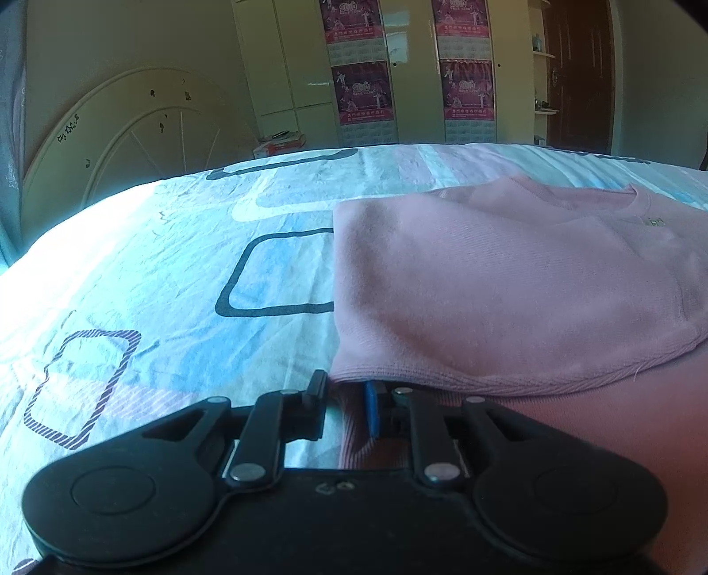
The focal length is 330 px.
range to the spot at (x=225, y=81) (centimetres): 162
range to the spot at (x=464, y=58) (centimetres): 174
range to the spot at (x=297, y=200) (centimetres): 34
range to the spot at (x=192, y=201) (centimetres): 41
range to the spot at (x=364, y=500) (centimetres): 5
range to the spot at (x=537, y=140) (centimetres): 231
